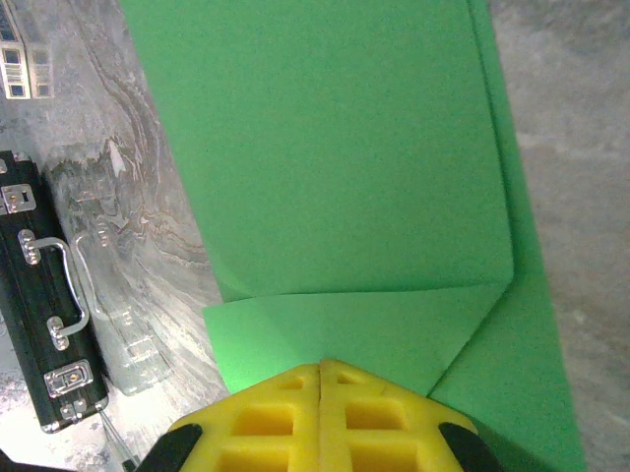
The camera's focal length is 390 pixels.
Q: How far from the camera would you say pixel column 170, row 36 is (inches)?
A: 4.4 inches
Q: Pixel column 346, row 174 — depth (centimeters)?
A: 7.4 centimeters
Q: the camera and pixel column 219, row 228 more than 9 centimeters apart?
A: yes
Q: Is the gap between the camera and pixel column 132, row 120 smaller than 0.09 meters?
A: no
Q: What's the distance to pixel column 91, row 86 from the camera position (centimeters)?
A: 19.2 centimeters
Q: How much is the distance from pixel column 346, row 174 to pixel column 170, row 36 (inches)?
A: 3.1 inches
